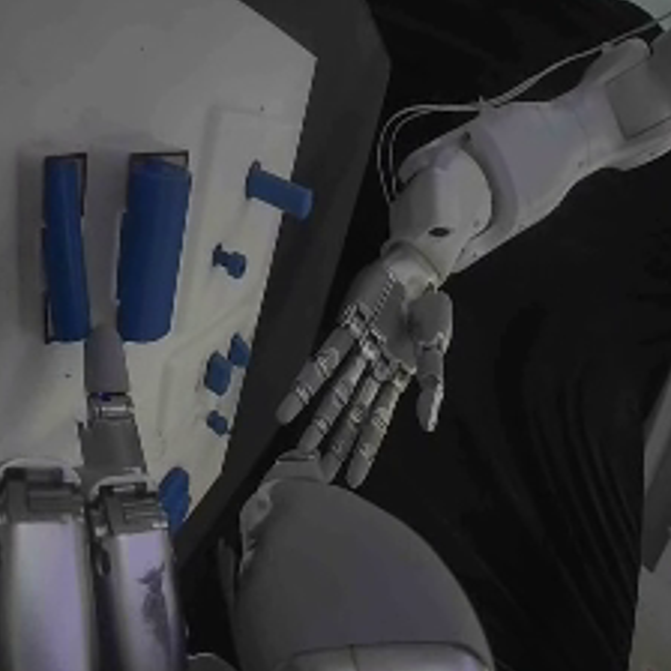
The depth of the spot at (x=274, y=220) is 37.3 centimetres.
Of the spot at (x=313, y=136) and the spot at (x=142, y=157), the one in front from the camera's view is the spot at (x=142, y=157).
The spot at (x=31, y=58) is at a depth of 10.0 centimetres.
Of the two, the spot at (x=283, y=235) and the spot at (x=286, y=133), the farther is the spot at (x=283, y=235).
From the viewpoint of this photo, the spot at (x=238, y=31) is 22.1 centimetres away.
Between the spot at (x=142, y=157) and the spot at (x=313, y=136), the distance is 29.0 centimetres.
